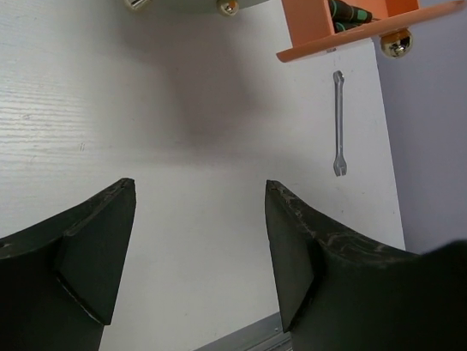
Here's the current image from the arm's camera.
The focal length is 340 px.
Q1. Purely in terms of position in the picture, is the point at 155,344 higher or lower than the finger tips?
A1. lower

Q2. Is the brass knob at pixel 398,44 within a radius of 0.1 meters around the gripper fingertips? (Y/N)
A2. N

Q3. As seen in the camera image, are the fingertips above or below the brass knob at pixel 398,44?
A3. below

